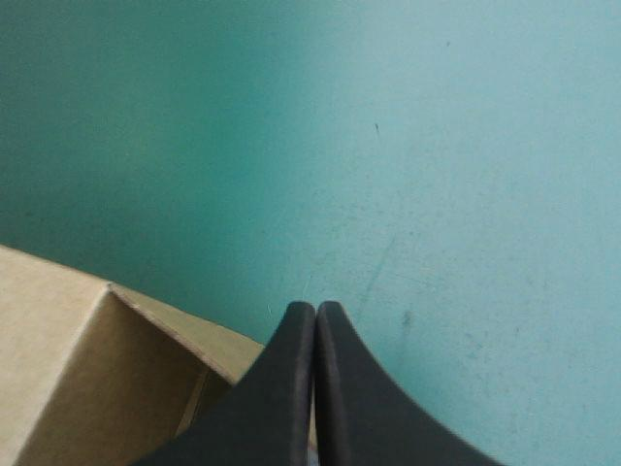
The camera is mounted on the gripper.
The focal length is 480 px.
What's the camera depth reading for the point at (73, 253)?
A. 0.380 metres
B. 0.209 metres
=> A.
More than 0.7 metres between the camera and the point at (331, 258)?
A. No
B. Yes
=> A.
How far away does the point at (421, 201) sit from the point where this was shot?
A. 0.343 metres
B. 0.924 metres
C. 0.209 metres
D. 0.563 metres
=> A.
What's the depth of the point at (514, 79) in this frame?
A. 0.357 metres
B. 0.171 metres
C. 0.744 metres
=> A.
Which one is deeper in the image, the point at (490, 448) or the point at (190, 227)?
A. the point at (490, 448)
B. the point at (190, 227)
=> B.
Depth reading at the point at (349, 302)?
A. 0.214 metres
B. 0.511 metres
C. 0.139 metres
D. 0.331 metres
=> D.
how far between the point at (421, 201) and the point at (73, 253)
A. 0.924 metres
B. 0.408 metres
C. 0.614 metres
D. 0.271 metres
=> D.
